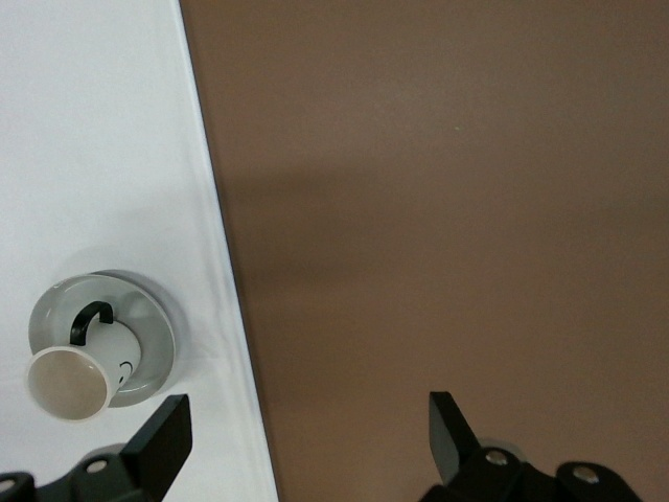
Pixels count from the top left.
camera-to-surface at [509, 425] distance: 54 cm
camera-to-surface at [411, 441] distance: 55 cm
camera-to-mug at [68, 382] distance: 45 cm
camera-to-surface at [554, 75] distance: 43 cm
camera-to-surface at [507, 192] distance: 46 cm
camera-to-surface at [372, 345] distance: 52 cm
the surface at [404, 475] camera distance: 56 cm
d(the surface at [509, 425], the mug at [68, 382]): 55 cm
